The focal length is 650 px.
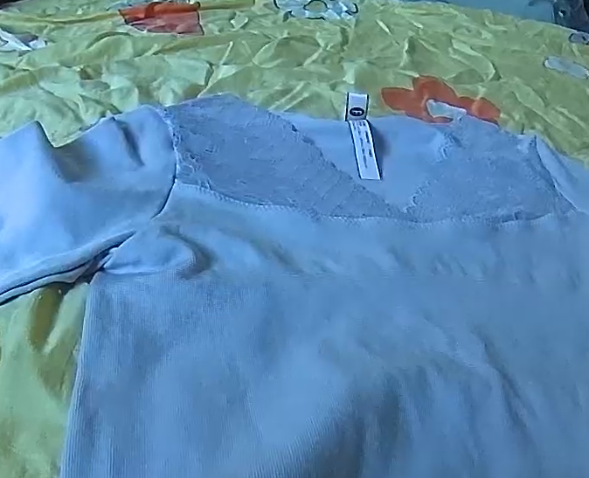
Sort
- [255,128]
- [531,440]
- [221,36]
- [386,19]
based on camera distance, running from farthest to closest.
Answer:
1. [386,19]
2. [221,36]
3. [255,128]
4. [531,440]

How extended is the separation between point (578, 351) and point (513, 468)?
82 mm

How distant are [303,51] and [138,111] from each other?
0.220m

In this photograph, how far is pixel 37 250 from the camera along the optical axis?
0.296 metres

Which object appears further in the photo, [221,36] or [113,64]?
[221,36]

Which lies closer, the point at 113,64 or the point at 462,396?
the point at 462,396

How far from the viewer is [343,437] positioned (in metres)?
0.215

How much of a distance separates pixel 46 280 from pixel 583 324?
0.248m

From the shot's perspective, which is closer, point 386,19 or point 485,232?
point 485,232

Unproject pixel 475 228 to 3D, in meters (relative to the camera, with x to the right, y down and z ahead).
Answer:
(0.098, -0.008, 0.346)

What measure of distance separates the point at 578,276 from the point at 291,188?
0.162 metres

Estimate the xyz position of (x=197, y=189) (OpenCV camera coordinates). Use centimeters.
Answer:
(-5.1, -2.7, 34.8)

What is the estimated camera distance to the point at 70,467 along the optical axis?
7.74 inches

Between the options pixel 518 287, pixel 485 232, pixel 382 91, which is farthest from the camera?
pixel 382 91

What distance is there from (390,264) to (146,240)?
0.114m

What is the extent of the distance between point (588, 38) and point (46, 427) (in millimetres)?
856

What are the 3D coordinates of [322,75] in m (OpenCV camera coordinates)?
(0.025, -0.134, 0.526)

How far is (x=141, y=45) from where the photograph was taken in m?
0.547

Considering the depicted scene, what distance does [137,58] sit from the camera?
53.2cm

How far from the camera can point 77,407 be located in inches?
8.57

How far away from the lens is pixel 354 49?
0.615 m

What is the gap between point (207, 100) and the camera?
44.2cm

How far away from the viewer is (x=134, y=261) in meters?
0.287
